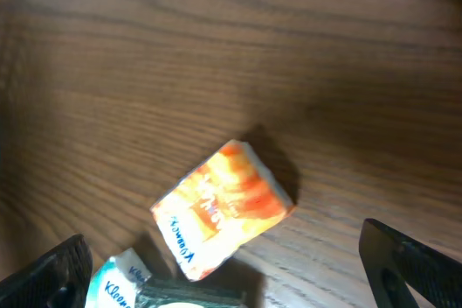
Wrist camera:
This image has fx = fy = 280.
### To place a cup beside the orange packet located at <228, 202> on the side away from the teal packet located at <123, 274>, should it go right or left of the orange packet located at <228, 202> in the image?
Right.

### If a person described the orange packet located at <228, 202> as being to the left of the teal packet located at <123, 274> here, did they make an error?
Yes.

